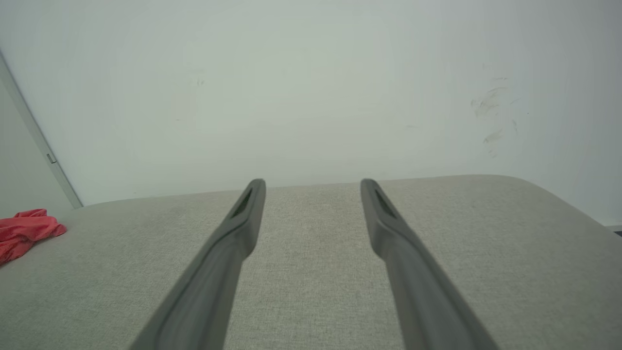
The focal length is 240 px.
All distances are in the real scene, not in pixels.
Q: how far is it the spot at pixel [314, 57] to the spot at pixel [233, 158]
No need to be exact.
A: 37 cm
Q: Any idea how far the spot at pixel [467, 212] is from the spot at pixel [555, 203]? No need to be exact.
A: 15 cm
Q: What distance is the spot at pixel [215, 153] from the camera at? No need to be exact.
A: 73 cm
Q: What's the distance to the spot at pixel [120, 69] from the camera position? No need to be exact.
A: 66 cm
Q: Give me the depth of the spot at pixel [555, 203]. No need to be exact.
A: 36 cm
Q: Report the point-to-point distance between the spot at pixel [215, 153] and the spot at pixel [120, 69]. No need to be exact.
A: 36 cm
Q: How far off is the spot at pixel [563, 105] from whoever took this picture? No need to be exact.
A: 55 cm
